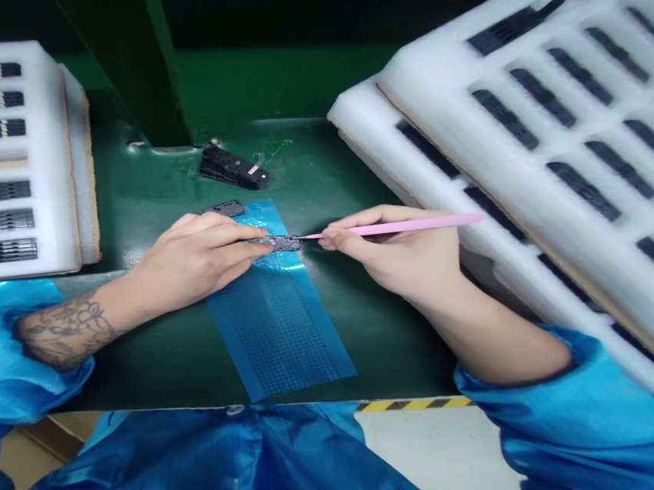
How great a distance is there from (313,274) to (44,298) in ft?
0.913

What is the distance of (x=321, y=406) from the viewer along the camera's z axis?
36.2 cm

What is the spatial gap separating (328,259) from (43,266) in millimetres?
256

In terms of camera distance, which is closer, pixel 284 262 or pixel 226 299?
pixel 226 299

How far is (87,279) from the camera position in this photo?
17.6 cm

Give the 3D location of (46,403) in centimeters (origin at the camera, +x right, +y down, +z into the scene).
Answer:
(-21.0, 16.6, 11.8)

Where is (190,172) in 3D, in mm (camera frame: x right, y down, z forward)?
(-136, -101, 226)

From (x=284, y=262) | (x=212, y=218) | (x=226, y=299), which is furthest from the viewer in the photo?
(x=284, y=262)

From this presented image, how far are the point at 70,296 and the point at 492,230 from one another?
38.8 centimetres

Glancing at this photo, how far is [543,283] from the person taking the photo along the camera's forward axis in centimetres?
27.1

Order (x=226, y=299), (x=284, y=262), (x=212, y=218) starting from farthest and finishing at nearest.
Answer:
(x=284, y=262) → (x=226, y=299) → (x=212, y=218)

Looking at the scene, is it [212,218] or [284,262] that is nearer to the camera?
[212,218]

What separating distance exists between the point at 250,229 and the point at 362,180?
0.149 metres

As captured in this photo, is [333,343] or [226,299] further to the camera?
[333,343]

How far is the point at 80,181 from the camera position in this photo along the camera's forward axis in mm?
170

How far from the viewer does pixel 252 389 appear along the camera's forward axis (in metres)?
0.221

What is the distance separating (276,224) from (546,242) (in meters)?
0.211

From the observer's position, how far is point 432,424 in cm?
112.8

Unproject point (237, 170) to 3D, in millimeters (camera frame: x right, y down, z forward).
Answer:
(-83, -96, 226)

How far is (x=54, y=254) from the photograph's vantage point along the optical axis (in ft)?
0.414

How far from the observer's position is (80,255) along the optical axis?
15.4cm

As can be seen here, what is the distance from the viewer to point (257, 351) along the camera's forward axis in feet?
0.755

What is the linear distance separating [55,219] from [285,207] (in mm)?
209
